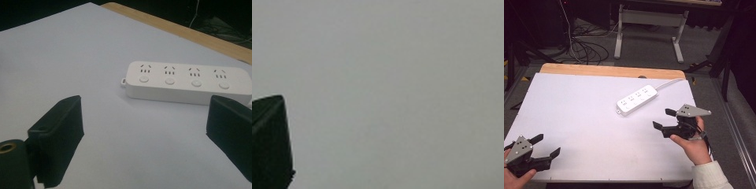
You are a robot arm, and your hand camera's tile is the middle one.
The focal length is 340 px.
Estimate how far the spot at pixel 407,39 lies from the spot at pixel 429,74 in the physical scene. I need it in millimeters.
roughly 48 millimeters
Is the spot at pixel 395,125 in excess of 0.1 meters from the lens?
yes
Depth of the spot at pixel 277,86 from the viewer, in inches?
roughly 10 inches
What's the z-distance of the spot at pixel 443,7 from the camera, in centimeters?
roughly 33 centimeters
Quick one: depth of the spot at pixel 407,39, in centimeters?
roughly 29 centimeters
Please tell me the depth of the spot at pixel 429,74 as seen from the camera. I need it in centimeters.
roughly 26 centimeters
